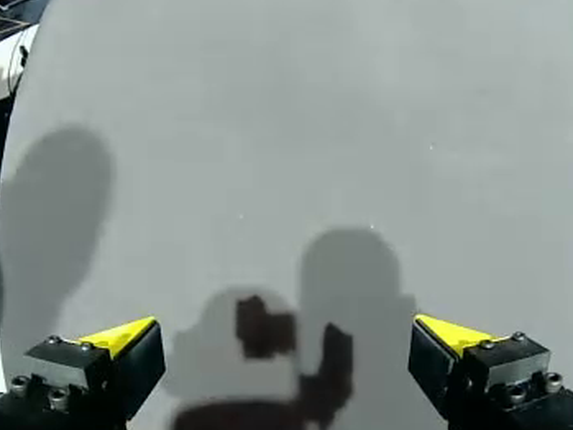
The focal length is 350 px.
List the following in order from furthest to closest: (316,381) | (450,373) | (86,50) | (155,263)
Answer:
(86,50), (155,263), (316,381), (450,373)

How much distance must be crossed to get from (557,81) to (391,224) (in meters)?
0.289

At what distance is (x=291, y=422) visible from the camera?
22.5 centimetres

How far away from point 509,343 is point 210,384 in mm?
217

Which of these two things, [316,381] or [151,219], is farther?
[151,219]

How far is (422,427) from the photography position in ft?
0.722

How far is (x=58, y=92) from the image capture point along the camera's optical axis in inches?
11.61

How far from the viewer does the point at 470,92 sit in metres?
0.287

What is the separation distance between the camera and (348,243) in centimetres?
25.6

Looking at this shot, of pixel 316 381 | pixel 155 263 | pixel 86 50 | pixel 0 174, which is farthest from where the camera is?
pixel 86 50

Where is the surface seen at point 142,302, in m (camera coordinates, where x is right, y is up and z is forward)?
(-0.111, -0.069, 0.247)

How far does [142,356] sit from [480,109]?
0.329 meters

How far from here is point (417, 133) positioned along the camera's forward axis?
0.277m

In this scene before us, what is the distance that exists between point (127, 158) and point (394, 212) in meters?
0.227

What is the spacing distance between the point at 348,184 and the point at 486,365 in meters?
0.211

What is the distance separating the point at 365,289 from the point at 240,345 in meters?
0.100

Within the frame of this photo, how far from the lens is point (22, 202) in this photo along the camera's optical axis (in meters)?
0.267

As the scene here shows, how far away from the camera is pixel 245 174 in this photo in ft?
0.886

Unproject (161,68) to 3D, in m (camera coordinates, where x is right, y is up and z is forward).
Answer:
(-0.120, 0.140, 0.297)

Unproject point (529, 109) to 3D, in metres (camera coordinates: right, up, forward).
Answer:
(0.252, 0.106, 0.283)

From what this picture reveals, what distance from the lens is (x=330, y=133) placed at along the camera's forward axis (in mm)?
277

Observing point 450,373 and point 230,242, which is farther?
point 230,242

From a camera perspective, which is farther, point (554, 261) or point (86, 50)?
point (86, 50)
